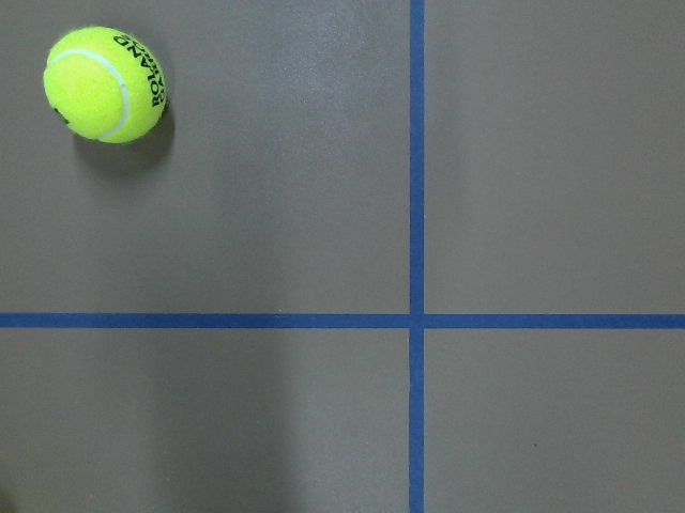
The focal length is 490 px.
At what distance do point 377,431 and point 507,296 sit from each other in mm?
129

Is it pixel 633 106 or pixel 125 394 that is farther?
pixel 633 106

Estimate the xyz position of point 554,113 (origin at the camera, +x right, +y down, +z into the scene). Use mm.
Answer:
(151, -100, 351)

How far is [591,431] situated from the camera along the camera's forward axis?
1.115ft

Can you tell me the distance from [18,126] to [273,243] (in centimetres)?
19.3

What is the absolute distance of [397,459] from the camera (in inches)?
13.19

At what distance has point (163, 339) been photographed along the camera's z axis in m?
0.33

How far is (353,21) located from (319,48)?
0.03 m

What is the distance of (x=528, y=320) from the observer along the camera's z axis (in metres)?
0.34

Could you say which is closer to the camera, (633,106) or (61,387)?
(61,387)

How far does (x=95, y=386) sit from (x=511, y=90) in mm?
352

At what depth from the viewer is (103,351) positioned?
0.33 metres

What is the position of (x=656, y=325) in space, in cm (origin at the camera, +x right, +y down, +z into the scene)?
(22.1, 5.0, 34.6)

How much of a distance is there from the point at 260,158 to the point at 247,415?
17.6cm

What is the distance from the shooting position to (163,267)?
33.7 cm

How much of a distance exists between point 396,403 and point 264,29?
0.28 meters

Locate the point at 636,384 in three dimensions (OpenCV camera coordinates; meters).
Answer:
(0.204, 0.090, 0.342)

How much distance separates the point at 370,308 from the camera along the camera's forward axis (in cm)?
34.0

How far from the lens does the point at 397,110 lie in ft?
1.14

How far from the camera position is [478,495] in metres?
0.34
